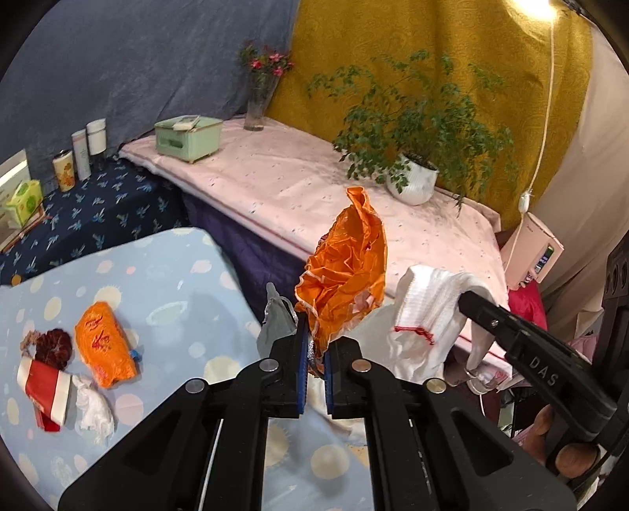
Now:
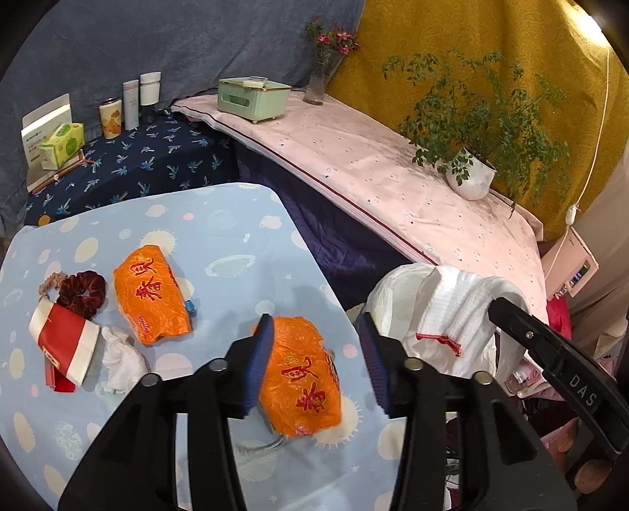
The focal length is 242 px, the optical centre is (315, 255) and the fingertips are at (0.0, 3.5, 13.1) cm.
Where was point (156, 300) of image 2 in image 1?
[107, 351]
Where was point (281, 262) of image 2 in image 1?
[210, 305]
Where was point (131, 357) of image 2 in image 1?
[95, 399]
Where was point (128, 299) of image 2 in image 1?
[87, 351]
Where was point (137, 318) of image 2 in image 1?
[96, 367]
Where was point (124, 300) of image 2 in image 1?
[84, 352]
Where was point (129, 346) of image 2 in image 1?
[93, 390]
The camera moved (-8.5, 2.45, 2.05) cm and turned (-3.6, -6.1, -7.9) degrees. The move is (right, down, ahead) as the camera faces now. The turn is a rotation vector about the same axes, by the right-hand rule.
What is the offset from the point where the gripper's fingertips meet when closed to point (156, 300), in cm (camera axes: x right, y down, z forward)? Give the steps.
In image 1: (107, 351)
Lens distortion: too large to triangulate
Depth ~ 21.8 cm
Right of the camera ~ -17.2 cm
Down from the camera ~ 4.9 cm
From the fingertips = (right, down, depth) - fingertips = (-17.2, 4.9, 21.8) - (0.0, 3.5, 13.1) = (-17.2, 1.4, 8.7) cm
Would closing now pinch that exact spot? no
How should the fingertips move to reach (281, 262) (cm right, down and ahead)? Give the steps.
In image 1: (210, 305)
Lens distortion: too large to triangulate
Depth ~ 34.8 cm
Right of the camera = (x - centre x) * depth / focal length = (281 - 315) * 34.8 / 242 = -4.9 cm
Down from the camera = (y - centre y) * depth / focal length = (262 - 255) * 34.8 / 242 = 1.0 cm
From the fingertips = (right, down, depth) - fingertips = (-4.9, 1.0, 34.8) - (0.0, 3.5, 13.1) = (-4.9, -2.5, 21.7) cm
Would closing now pinch that exact spot? no
